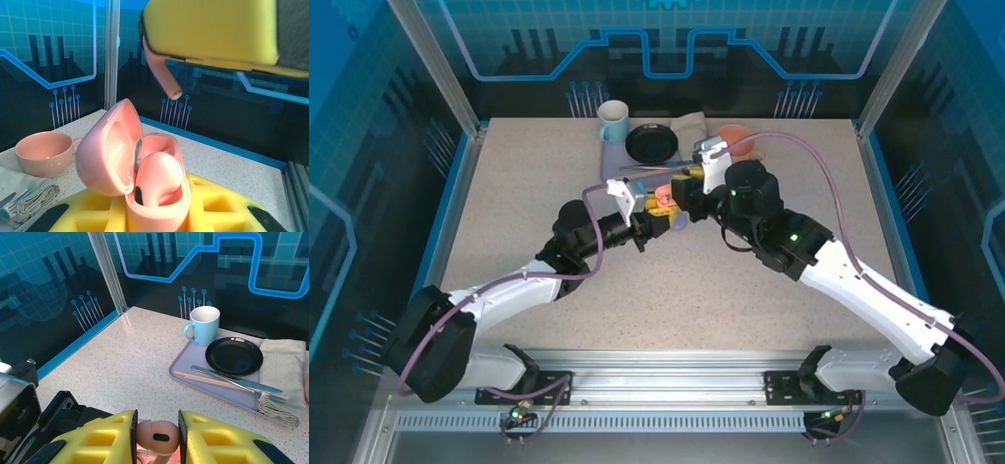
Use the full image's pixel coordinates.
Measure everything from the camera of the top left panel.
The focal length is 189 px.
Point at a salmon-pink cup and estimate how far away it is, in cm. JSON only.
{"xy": [43, 154], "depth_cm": 47.1}
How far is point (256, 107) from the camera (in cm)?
61.8
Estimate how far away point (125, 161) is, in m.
0.065
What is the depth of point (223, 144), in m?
0.694
